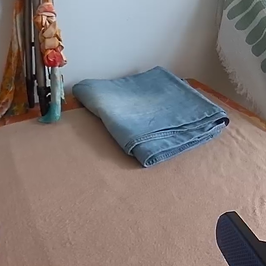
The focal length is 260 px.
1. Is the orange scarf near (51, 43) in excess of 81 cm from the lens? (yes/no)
No
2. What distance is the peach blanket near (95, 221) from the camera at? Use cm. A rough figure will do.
Approximately 31 cm
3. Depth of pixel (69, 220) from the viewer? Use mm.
Approximately 310 mm
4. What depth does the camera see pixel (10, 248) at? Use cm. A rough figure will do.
Approximately 26 cm
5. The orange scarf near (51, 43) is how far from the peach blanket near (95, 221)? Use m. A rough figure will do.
Approximately 0.32 m
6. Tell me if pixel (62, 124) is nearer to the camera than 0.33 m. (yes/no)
No
